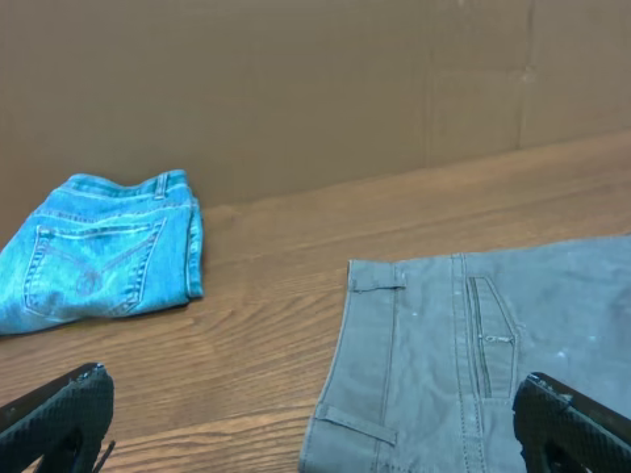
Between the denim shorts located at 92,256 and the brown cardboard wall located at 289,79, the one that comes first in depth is the denim shorts.
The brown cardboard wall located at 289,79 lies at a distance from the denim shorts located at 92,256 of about thirty-one centimetres.
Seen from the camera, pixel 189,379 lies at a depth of thirty-four centimetres.
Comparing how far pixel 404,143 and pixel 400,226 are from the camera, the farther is pixel 404,143.
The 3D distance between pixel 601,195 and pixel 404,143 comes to twenty-five centimetres.
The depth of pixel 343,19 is fifty-one centimetres.
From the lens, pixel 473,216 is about forty-nine centimetres away.
